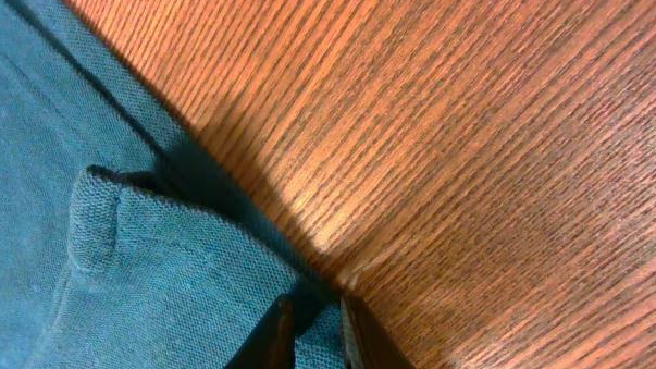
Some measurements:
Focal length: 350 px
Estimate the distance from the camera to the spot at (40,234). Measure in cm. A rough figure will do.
14

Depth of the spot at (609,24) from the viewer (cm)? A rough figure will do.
7

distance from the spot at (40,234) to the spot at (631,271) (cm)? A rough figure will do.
19

